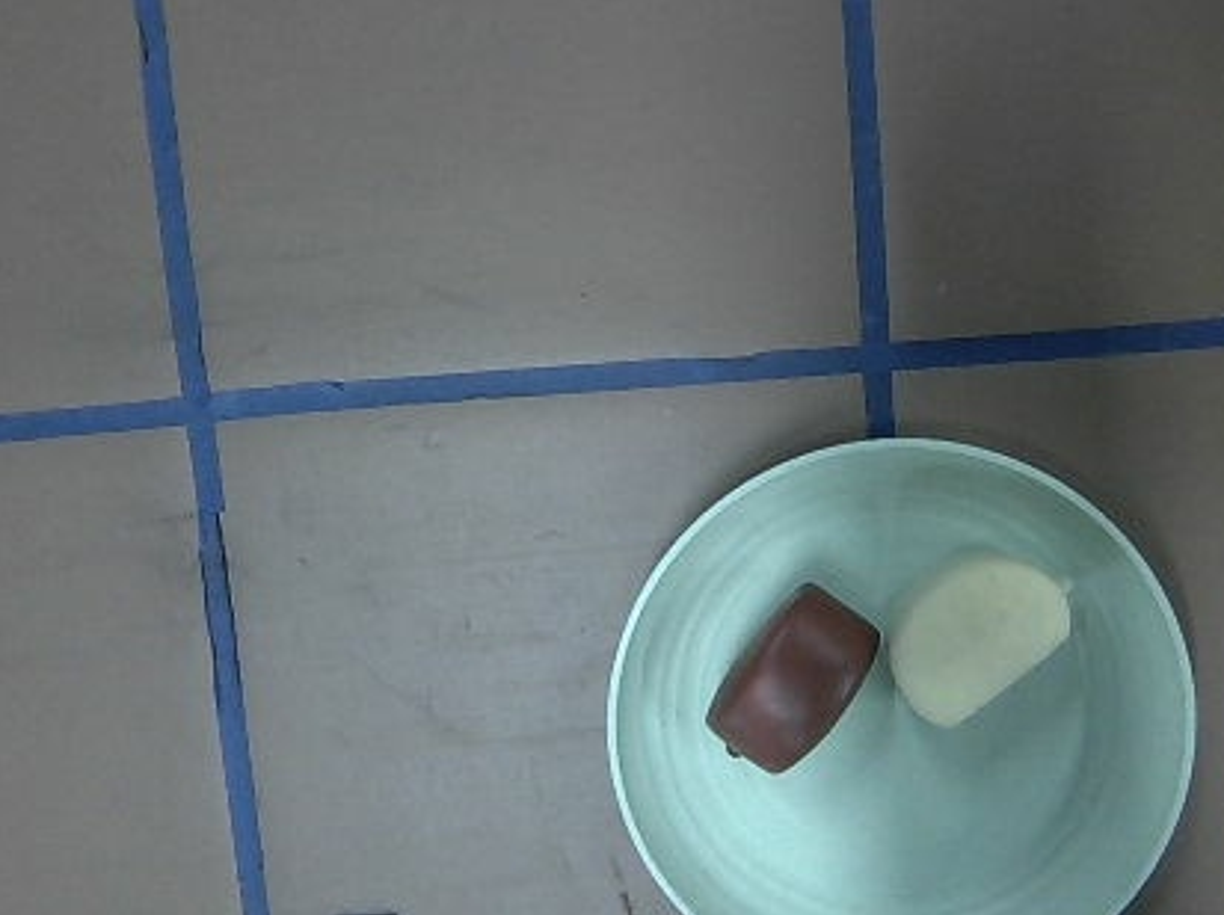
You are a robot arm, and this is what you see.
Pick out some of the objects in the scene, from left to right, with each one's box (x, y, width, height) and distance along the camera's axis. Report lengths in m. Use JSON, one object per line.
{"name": "brown chocolate candy", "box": [705, 583, 175, 190], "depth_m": 0.451}
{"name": "white half-round piece", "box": [889, 554, 181, 174], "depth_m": 0.441}

